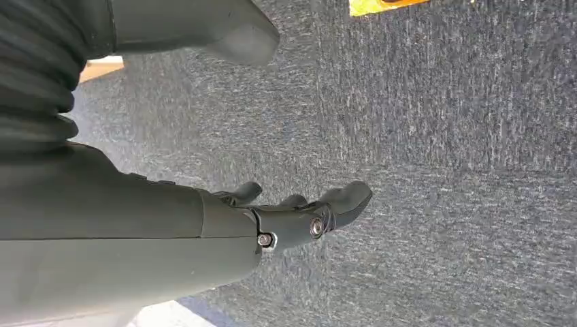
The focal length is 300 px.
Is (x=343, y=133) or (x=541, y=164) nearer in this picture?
(x=541, y=164)

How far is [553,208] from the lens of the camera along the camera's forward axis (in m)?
0.447

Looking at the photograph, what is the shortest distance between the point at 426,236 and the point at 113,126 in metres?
1.295

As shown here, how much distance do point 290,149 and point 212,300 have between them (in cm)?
73.5

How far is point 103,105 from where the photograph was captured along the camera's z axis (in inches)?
50.32

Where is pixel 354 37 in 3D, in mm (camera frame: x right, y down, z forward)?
(124, -243, 557)

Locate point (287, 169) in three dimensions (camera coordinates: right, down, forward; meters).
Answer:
(-0.004, 0.009, 0.740)

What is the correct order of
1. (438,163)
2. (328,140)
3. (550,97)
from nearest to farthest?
(550,97), (438,163), (328,140)

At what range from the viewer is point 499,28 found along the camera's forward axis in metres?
0.428

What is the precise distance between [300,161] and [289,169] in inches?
1.69

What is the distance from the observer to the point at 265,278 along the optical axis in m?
0.898

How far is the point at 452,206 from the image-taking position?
20.89 inches

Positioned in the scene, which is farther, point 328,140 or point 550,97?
point 328,140

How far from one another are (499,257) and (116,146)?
1.411 meters

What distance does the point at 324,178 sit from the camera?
67.9cm

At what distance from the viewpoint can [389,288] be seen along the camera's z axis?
2.131 ft

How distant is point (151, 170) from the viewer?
1.172m

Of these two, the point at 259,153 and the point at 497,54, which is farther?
the point at 259,153

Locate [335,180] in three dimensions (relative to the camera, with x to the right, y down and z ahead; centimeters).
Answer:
(10.5, 3.4, 66.4)

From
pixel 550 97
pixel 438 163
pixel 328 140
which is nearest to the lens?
pixel 550 97

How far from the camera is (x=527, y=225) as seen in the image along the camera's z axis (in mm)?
471

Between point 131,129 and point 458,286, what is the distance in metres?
1.210

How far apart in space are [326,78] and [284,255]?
49.0cm
